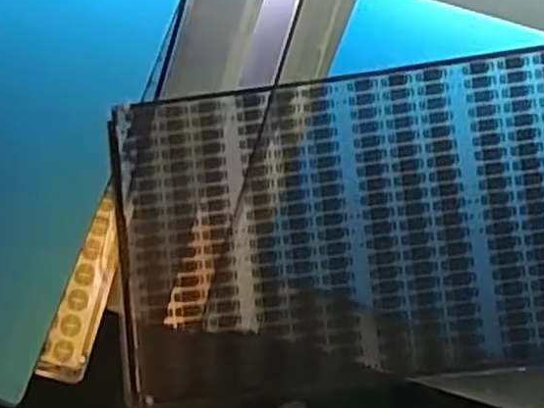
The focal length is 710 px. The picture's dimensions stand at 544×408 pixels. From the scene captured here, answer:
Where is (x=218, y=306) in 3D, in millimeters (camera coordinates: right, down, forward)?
(-44, 85, 577)

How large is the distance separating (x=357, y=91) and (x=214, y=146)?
5.07 inches

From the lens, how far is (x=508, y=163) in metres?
0.564

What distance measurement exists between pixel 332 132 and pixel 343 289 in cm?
13.2

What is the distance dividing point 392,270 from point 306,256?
0.230 ft

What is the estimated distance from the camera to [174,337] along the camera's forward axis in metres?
0.575

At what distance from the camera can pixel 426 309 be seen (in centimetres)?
54.6

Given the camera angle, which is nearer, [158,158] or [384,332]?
[384,332]

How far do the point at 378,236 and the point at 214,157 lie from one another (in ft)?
0.507

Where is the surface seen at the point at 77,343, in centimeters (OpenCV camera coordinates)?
(-16.2, 11.7, 58.7)

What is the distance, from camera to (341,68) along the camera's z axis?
61.2cm

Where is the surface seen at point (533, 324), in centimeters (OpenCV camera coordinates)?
(20.3, 9.3, 53.3)

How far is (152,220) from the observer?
602 mm

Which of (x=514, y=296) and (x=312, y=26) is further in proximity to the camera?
(x=312, y=26)

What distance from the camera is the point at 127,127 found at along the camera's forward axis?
24.48 inches

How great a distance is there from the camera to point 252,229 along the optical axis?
586 mm

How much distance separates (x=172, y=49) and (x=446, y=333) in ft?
1.107

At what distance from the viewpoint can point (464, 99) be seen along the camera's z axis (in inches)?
22.92

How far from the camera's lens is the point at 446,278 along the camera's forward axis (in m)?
0.548

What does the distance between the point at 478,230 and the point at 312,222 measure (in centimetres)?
13.3
